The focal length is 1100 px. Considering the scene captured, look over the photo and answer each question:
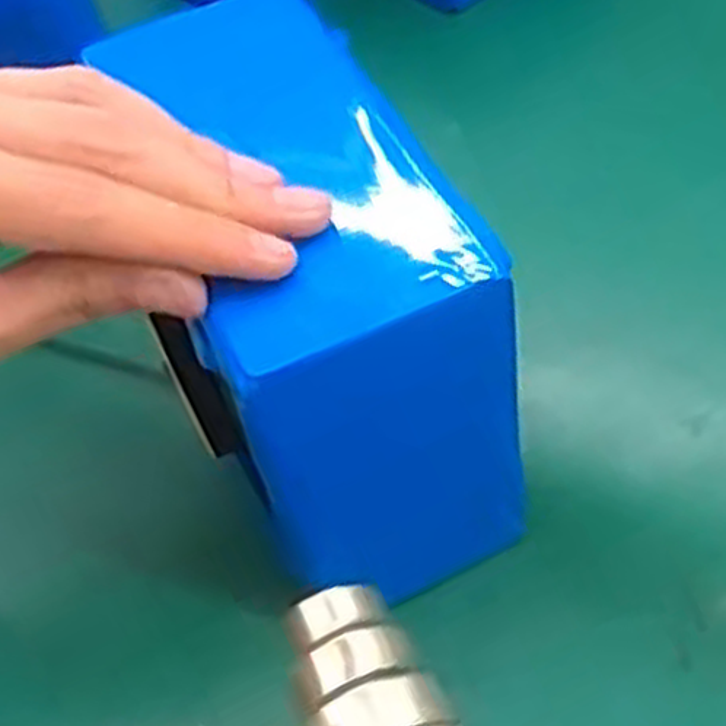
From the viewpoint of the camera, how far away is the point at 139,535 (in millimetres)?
399

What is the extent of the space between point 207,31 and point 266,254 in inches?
4.39

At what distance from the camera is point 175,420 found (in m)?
0.427

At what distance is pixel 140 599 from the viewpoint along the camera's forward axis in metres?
0.386

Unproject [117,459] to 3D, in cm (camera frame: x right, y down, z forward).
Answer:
(-9.0, 3.7, 42.5)

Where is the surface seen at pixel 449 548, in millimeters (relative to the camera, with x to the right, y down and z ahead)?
(30, 63, 367)

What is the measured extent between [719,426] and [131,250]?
0.450m

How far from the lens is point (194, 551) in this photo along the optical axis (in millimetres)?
387

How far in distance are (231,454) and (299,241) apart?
0.132m

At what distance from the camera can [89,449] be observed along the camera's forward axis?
1.422 ft

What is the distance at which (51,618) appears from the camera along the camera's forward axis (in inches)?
15.38

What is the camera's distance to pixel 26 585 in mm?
402

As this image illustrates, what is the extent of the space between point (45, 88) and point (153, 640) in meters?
0.189

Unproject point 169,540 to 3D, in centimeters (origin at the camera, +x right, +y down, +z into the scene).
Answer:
(-6.6, 6.2, 39.3)

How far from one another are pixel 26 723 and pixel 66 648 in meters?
0.027

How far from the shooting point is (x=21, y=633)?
1.280 ft

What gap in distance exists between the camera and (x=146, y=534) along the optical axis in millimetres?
398
